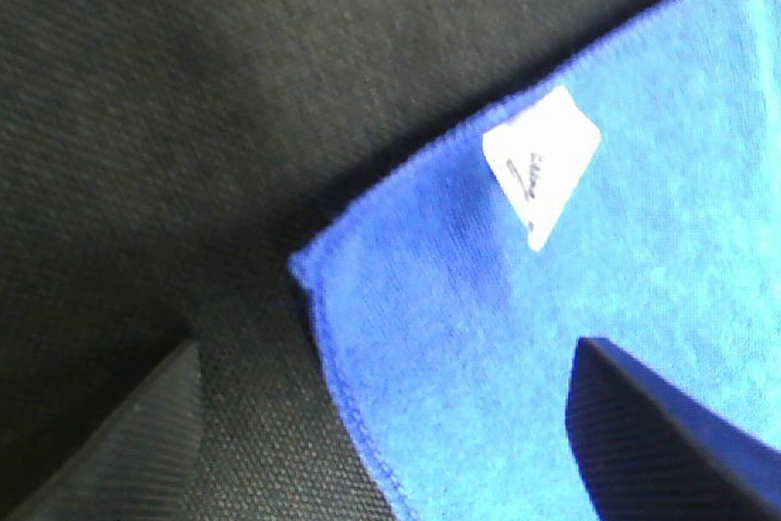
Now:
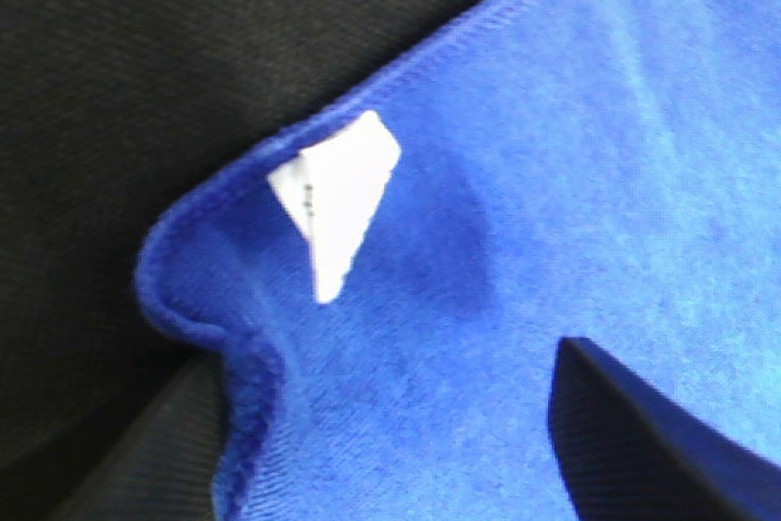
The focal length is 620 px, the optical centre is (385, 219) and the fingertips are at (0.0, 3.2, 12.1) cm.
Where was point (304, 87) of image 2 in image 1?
[509, 62]
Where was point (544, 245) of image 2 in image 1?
[676, 220]
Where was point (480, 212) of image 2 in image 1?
[630, 185]
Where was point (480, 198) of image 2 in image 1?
[632, 173]
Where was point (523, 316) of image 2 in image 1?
[652, 280]
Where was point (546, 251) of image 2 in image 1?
[676, 226]
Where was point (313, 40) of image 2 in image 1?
[521, 23]
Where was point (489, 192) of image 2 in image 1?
[640, 168]
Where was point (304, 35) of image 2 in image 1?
[515, 18]
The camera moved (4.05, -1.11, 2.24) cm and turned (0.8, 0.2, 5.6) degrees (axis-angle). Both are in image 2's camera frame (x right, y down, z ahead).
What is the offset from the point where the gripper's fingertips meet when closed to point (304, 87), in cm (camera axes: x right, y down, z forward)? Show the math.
Same point in image 1: (509, 62)
Lens distortion: small
Without the rotation = (509, 62) rotated by (-0.8, -0.2, -5.6) degrees = (491, 60)
Shift in x = 491 − 304 = 187 px
Pixels from centre = 491 − 385 = 106 px
Depth = (focal length × move right − pixels from centre × move ahead) / shift = (620 × 4.05 − 106 × 2.24) / 187 = (2511 − 237.44) / 187 = 2273.56 / 187 = 12.2 cm
Right of the camera = (x − centre x) × depth / focal length = (304 − 385) × 12.2 / 620 = -1.6 cm
Down from the camera = (y − centre y) × depth / focal length = (87 − 219) × 12.2 / 620 = -2.6 cm
Offset = (right, down, depth) − fingertips = (-1.6, -2.6, 12.2) − (0.0, 3.2, 12.1) = (-1.6, -5.8, 0.1) cm
If I closed now, would that point be between the fingertips? no
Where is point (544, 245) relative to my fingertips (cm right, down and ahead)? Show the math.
Same point in image 1: (676, 220)
Lens distortion: small
Without the rotation = (676, 220) rotated by (-0.8, -0.2, -5.6) degrees = (672, 200)
Shift in x = 672 − 544 = 128 px
Pixels from centre = 672 − 385 = 287 px
Depth = (focal length × move right − pixels from centre × move ahead) / shift = (620 × 4.05 − 287 × 2.24) / 128 = (2511 − 642.88) / 128 = 1868.12 / 128 = 14.6 cm
Right of the camera = (x − centre x) × depth / focal length = (544 − 385) × 14.6 / 620 = 3.7 cm
Down from the camera = (y − centre y) × depth / focal length = (245 − 219) × 14.6 / 620 = 0.6 cm
Offset = (right, down, depth) − fingertips = (3.7, 0.6, 14.6) − (0.0, 3.2, 12.1) = (3.7, -2.6, 2.5) cm
If I closed now, would that point be between the fingertips? no
